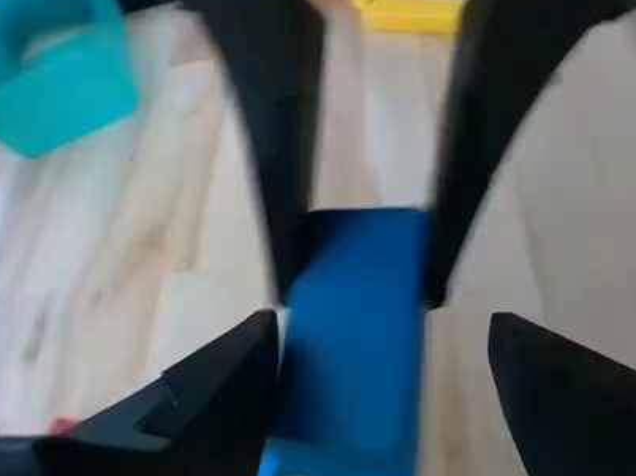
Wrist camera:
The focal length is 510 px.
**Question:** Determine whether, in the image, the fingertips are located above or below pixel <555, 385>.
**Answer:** above

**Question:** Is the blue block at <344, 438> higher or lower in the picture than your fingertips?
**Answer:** lower

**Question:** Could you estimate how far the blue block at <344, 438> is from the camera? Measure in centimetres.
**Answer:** 9.7 cm

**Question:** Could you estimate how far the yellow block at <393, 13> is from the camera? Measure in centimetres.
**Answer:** 39.8 cm

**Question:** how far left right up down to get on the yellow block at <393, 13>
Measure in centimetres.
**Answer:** right 3.0 cm, then up 9.2 cm

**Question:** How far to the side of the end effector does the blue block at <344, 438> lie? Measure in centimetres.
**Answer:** left 0.9 cm

